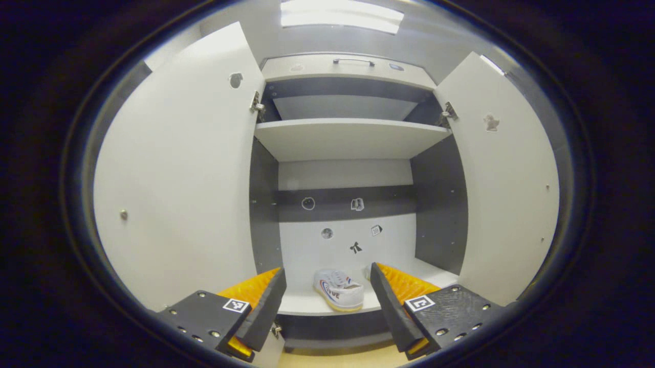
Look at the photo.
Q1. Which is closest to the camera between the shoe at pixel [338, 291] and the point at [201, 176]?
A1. Should be the point at [201, 176].

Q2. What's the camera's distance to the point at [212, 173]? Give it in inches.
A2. Approximately 7.4 in.

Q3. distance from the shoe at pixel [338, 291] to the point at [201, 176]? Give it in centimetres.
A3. Straight line: 36.5 cm.

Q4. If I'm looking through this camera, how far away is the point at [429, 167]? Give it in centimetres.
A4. It's 49.6 cm away.

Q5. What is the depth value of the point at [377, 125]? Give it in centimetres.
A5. It's 34.7 cm away.

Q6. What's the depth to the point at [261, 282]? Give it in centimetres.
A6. 10.7 cm, roughly.

